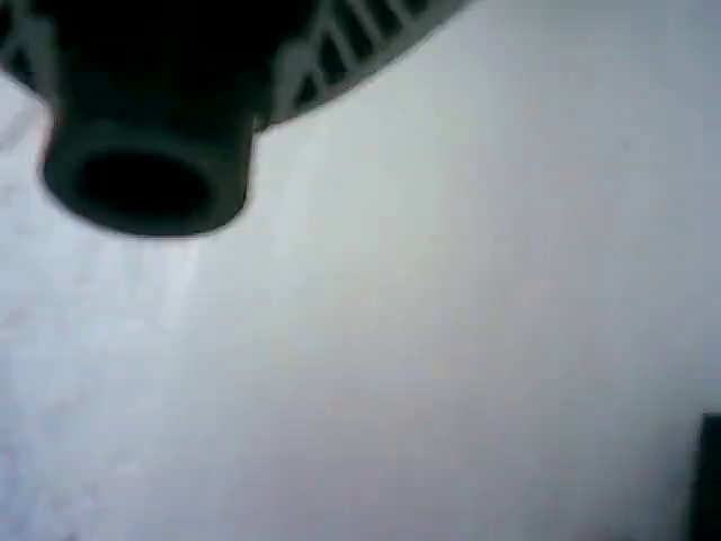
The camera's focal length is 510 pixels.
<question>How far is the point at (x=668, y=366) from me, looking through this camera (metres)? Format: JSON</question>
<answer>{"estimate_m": 0.226}</answer>
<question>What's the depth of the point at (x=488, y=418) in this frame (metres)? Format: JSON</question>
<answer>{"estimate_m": 0.231}</answer>
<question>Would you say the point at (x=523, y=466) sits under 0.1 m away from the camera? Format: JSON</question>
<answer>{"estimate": false}</answer>
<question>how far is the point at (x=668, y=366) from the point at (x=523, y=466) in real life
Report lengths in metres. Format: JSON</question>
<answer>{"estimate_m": 0.078}</answer>
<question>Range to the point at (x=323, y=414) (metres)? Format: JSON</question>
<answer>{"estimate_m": 0.234}</answer>
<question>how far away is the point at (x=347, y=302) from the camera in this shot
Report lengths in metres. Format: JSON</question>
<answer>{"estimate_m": 0.229}</answer>
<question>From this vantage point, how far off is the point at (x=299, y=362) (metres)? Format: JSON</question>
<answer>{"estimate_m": 0.233}</answer>
